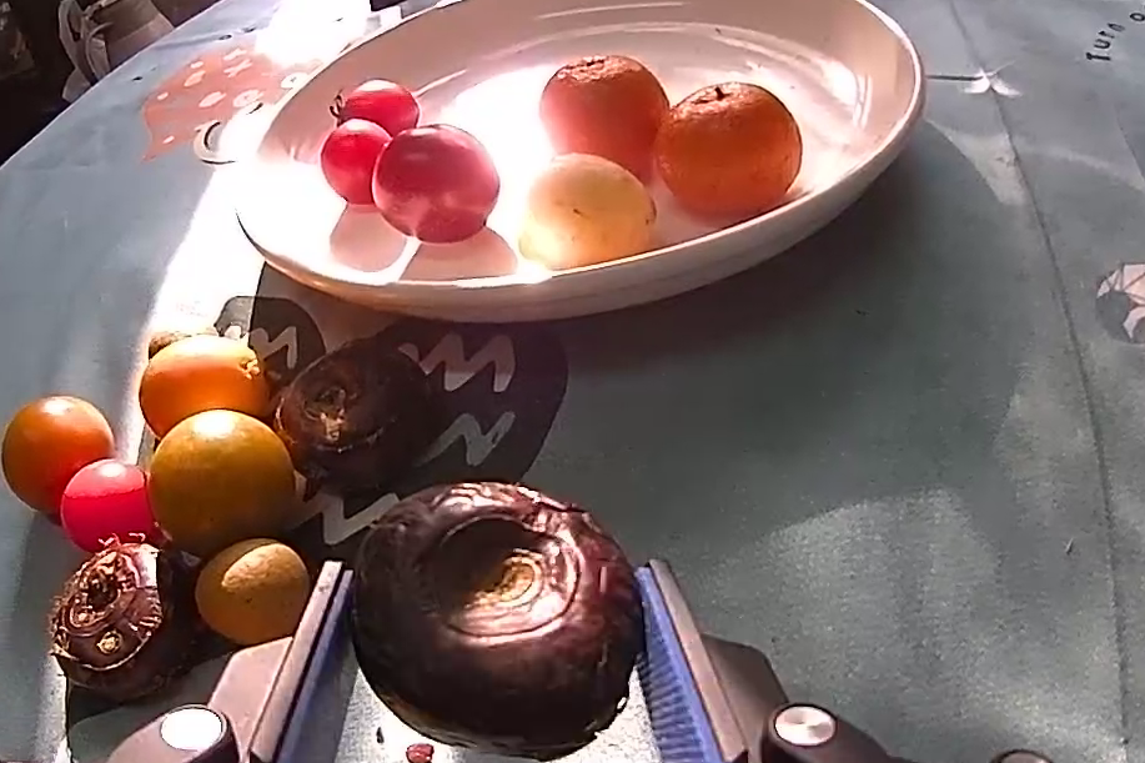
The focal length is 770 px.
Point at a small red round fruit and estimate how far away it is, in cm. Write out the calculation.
Pixel: (348, 156)
Opposite edges: (340, 196), (364, 119)
Apparent size = √((364 - 340)² + (196 - 119)²) = 81 px
Real size ≈ 3.0 cm
Distance = focal length × real size / apparent size = 770 × 3.0 / 81 = 28.5 cm
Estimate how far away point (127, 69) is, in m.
0.533
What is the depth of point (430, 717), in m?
0.103
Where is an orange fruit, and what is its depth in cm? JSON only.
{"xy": [731, 145], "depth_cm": 20.2}
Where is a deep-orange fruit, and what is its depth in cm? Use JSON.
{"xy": [598, 105], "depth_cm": 23.3}
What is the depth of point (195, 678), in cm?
17.1
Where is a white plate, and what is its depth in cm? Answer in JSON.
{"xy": [481, 60], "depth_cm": 35.0}
